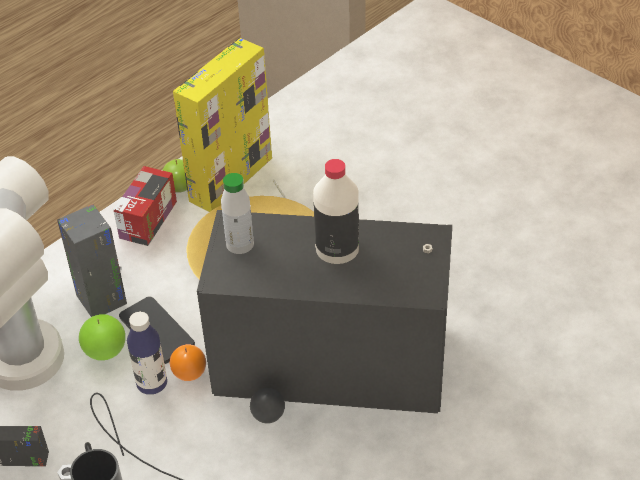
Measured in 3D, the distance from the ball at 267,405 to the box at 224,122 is 1.8 ft.
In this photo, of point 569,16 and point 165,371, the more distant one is point 569,16.
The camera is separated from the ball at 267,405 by 6.5 ft.
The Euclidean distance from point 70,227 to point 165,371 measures 0.9 ft.
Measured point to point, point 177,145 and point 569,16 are 5.1 ft apart.
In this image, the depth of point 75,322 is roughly 7.1 ft.
